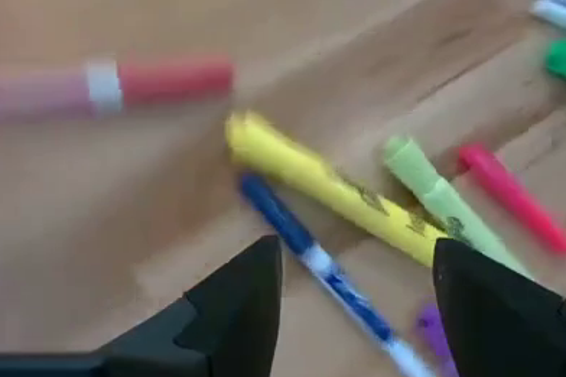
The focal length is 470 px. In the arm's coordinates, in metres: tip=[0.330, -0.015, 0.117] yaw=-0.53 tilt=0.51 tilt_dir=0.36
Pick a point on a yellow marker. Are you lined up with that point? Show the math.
Yellow marker: pixel (328, 184)
Spot straight below the gripper: (266, 231)
Gap right in the picture ≈ 0.025 m
Gap up in the picture ≈ 0.021 m
Picture right, in the arm's axes = (cos(yaw), sin(yaw)) = (cos(-0.53), sin(-0.53)) = (0.863, -0.506)
Picture up, in the arm's axes = (-sin(yaw), cos(yaw)) = (0.506, 0.863)
Move = gap right × picture right + gap up × picture up = 0.025 × (0.863, -0.506) + 0.021 × (0.506, 0.863) = (0.032, 0.005) m
Target = tip + move = (0.330, -0.015) + (0.032, 0.005) = (0.362, -0.010) m
Distance to move = √(0.032² + 0.005²) = 0.032 m
Lined up (within 0.02 m)? 0.032 ≥ 0.02, so no
